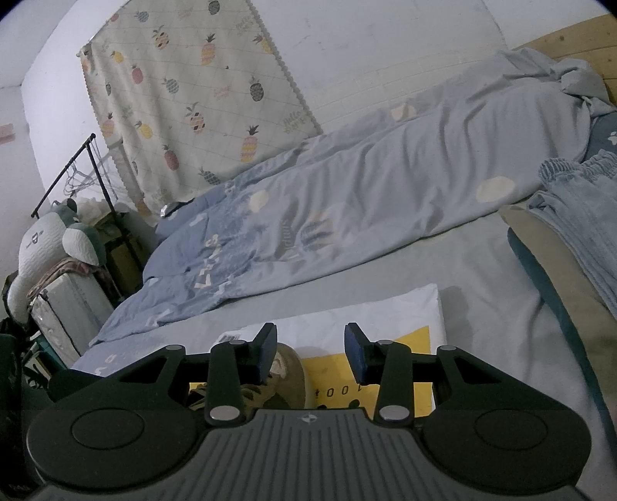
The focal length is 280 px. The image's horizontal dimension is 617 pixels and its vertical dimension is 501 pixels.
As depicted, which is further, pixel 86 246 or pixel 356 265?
pixel 86 246

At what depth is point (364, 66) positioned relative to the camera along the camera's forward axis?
1003 mm

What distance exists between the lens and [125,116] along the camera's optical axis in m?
1.253

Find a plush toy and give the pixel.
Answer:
(58, 239)

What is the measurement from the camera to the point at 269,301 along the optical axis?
0.553m

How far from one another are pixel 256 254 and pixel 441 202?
1.594 feet

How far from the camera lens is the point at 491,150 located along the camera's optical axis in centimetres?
55.3

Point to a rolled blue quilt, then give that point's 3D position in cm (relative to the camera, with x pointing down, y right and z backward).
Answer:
(346, 200), at (-15.3, 9.8, -72.5)

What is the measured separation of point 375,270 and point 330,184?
373mm

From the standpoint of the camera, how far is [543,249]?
23.3cm

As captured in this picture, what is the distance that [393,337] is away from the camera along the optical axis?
0.291m

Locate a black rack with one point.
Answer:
(69, 162)

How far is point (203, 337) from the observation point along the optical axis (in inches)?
20.49

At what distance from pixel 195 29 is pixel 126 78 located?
19.89 inches

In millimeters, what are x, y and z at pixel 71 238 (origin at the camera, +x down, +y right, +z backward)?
(-106, -1124, -1016)

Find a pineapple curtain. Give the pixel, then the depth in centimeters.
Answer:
[184,96], 117.8 centimeters

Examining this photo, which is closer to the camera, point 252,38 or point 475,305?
point 475,305

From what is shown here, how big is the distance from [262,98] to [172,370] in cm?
131.5

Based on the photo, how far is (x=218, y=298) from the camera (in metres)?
0.660

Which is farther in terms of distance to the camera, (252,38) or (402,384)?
(252,38)

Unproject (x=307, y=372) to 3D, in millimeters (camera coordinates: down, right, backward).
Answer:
(128, -1, -313)
